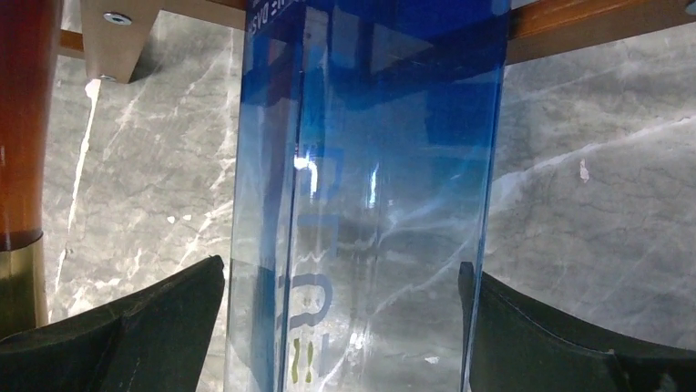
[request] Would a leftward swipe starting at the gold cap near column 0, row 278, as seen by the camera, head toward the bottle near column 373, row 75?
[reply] No
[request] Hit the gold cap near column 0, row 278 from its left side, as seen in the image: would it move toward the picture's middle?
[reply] Yes
